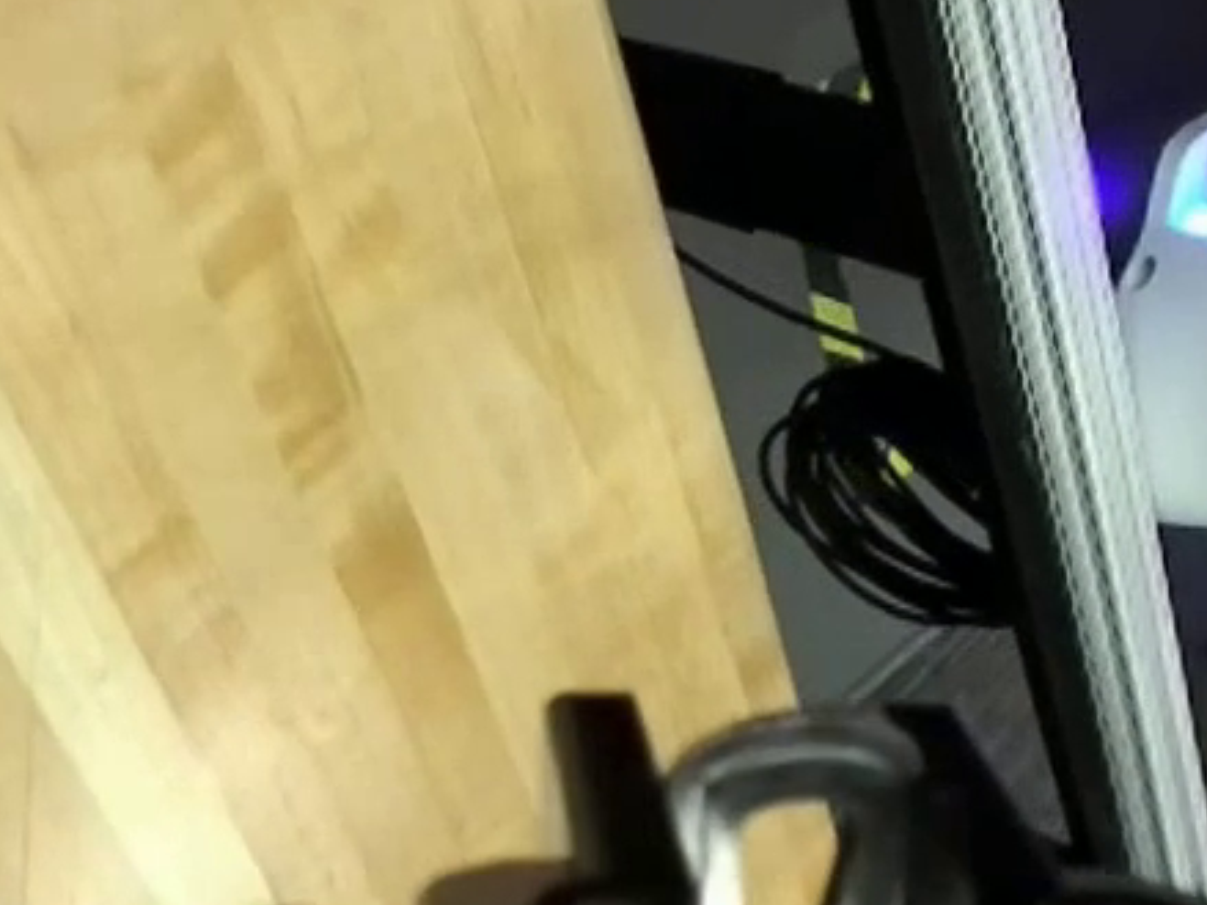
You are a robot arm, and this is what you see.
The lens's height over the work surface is 0.377 m.
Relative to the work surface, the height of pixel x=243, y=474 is 0.000 m.
